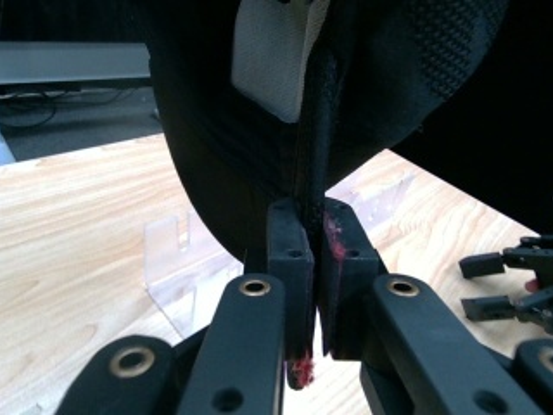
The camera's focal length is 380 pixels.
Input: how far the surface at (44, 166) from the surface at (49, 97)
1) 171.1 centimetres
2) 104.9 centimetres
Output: 1
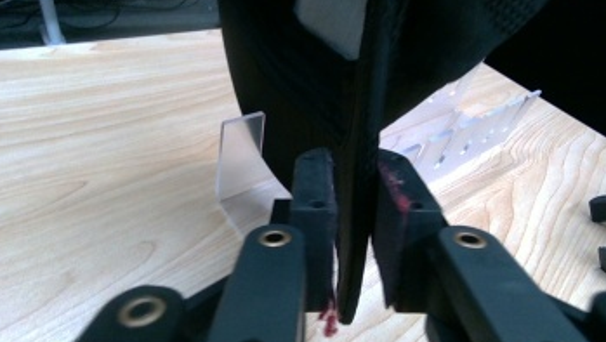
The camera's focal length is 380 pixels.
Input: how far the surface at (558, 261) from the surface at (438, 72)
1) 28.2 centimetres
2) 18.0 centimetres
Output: 1
